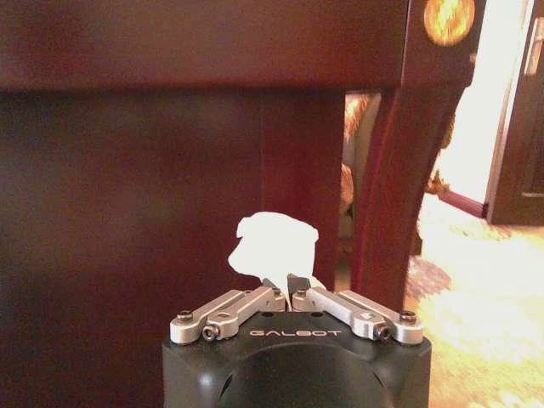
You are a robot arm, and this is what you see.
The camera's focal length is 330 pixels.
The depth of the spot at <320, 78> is 30 centimetres.
